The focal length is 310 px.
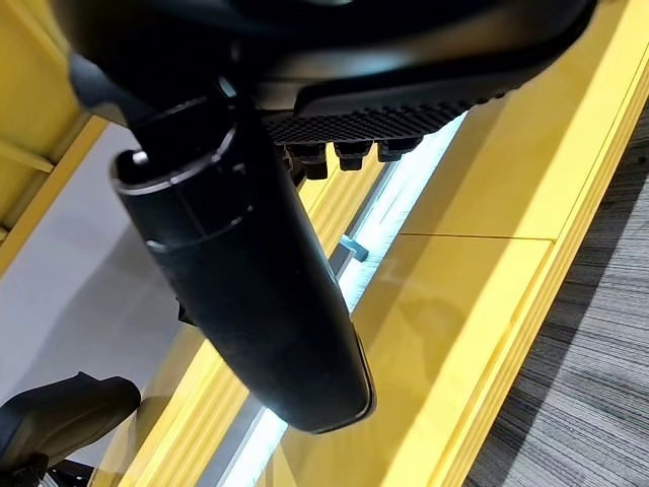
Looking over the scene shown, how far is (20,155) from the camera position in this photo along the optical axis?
0.429 m

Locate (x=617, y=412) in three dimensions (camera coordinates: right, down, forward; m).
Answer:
(0.486, 0.265, 0.495)

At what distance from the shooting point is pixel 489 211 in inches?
22.90

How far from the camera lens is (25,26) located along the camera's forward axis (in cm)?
32.7

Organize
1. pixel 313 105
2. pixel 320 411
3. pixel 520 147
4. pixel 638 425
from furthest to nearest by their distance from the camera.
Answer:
pixel 520 147, pixel 638 425, pixel 320 411, pixel 313 105

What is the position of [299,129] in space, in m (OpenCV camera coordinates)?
(-0.005, -0.027, 0.067)

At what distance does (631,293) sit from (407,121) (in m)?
0.760

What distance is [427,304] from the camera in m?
0.578

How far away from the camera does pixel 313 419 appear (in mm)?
80

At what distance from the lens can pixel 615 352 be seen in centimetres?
54.0

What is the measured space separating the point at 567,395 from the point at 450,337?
291 millimetres

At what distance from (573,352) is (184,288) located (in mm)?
763

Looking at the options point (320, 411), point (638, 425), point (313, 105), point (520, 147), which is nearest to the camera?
point (313, 105)

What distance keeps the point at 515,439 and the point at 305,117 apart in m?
0.759

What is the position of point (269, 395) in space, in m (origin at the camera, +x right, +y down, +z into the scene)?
(-0.013, 0.035, 0.074)

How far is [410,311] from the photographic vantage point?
0.606 meters

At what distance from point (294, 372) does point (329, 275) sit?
2.4 cm

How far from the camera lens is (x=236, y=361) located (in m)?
0.069

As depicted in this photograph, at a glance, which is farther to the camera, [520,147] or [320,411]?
[520,147]

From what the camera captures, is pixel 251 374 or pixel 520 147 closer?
pixel 251 374

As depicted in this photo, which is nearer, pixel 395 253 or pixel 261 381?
pixel 261 381

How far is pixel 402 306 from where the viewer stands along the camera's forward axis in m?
0.635

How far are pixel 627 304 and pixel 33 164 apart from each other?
1.041 metres
